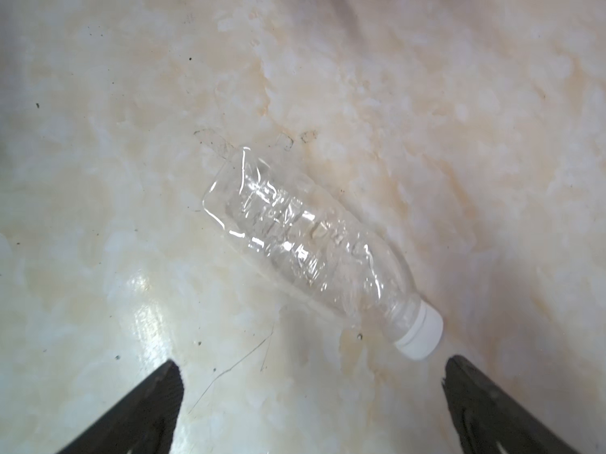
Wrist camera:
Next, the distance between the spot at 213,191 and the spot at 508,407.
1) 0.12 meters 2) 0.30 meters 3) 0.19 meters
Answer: 3)
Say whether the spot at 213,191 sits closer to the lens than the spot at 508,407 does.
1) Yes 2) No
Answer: 2)
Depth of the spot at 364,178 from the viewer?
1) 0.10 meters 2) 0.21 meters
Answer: 2)
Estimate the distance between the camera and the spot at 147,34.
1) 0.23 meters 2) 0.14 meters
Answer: 1)
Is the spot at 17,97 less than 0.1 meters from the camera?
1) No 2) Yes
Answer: 1)
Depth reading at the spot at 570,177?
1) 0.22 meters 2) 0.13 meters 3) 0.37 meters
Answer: 1)
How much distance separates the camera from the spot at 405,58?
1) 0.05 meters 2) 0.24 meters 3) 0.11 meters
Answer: 2)
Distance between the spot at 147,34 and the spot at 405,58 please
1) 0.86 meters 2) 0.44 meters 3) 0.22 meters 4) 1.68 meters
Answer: 3)
